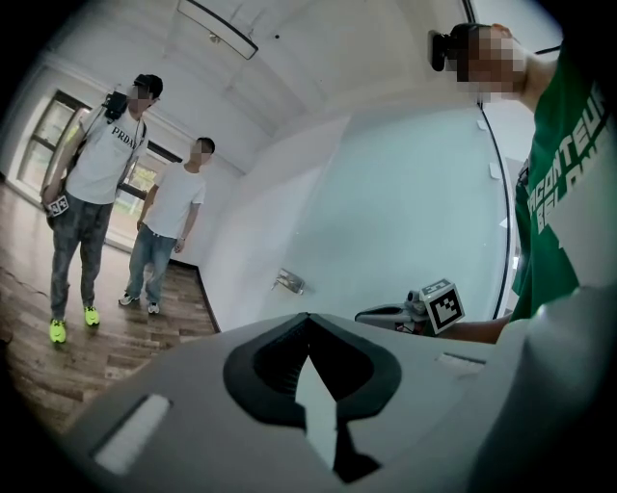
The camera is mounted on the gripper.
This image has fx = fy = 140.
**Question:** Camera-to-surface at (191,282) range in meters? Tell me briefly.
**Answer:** 1.92 meters, roughly.

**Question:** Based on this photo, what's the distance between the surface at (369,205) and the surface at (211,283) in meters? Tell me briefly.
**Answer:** 2.01 meters or so.

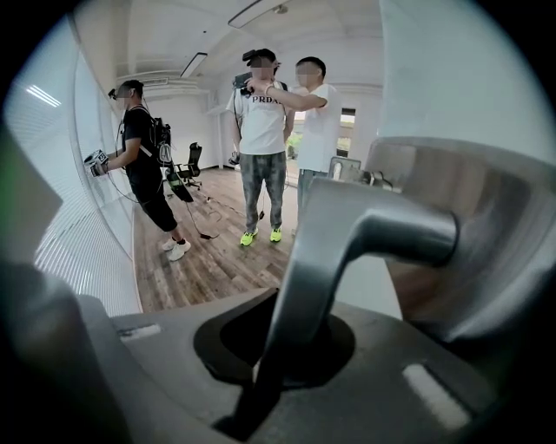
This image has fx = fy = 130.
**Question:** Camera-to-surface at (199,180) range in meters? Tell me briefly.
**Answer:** 3.40 meters, roughly.

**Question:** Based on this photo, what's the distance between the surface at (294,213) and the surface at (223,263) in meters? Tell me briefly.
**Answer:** 1.25 meters or so.

